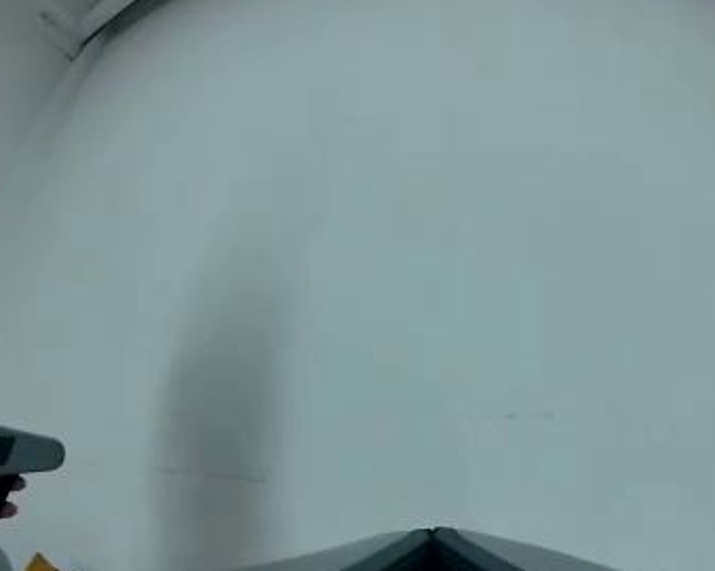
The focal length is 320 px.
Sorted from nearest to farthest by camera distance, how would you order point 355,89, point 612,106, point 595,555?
point 595,555 < point 612,106 < point 355,89

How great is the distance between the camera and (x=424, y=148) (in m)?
0.480

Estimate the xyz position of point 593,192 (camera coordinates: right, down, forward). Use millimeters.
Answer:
(315, -150, 377)

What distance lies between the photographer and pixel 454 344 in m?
0.367

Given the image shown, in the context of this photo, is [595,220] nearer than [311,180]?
Yes

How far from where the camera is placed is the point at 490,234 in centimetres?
40.0

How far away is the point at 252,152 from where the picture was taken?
23.46 inches

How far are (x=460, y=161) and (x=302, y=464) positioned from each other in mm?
475

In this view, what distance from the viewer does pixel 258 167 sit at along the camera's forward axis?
1.888 feet

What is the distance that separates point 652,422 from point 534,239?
282 mm

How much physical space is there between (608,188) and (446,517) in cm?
49.9

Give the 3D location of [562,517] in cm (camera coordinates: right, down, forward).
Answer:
(23.1, 26.2, 25.1)

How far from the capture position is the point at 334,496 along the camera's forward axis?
349 mm

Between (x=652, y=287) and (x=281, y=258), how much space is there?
51.7 cm

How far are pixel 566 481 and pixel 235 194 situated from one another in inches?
26.02

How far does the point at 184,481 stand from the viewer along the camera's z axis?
431 millimetres

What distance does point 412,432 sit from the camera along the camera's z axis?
0.346 m

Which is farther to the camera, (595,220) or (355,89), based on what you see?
(355,89)

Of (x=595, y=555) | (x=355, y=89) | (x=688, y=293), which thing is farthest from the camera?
(x=355, y=89)

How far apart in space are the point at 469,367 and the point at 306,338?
0.217m

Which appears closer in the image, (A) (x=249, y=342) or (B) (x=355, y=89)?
(A) (x=249, y=342)

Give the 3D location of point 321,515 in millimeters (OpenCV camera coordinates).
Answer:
(-60, 287, 346)

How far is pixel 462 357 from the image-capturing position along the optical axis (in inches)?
14.09
